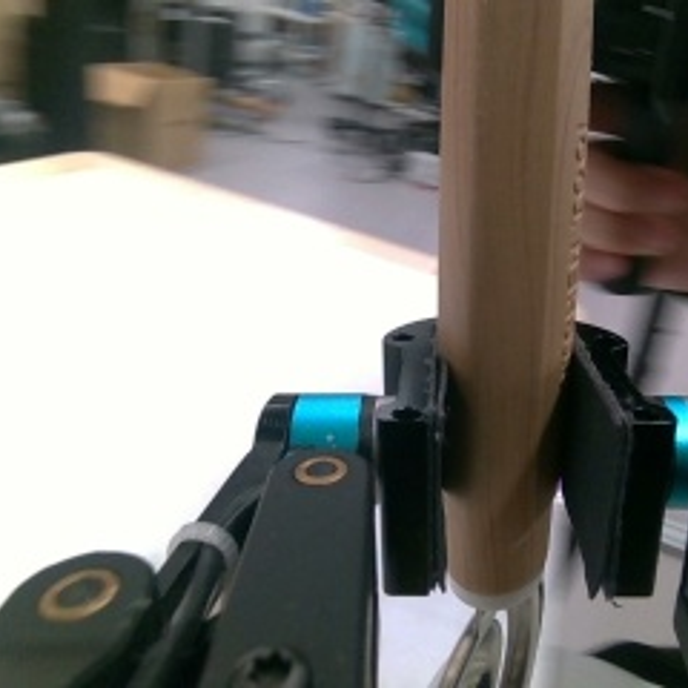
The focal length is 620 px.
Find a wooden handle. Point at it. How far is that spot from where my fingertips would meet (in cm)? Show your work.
Where the fingertips would meet: at (491, 385), depth ≈ 11.4 cm
Wooden handle: at (517, 50), depth ≈ 7.6 cm
Ahead = object depth - fingertip depth = 7.6 - 11.4 = -3.8 cm
Right of the fingertips ≈ 0.0 cm
Down from the fingertips ≈ -4.3 cm
Total distance = sqrt(ahead^2 + right^2 + down^2) = sqrt((-3.8)^2 + 0.0^2 + (-4.3)^2) = 5.7 cm
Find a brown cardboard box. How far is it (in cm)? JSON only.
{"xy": [150, 96], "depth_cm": 231.5}
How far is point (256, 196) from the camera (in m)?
2.535
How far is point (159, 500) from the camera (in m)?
0.279
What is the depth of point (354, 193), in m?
2.863
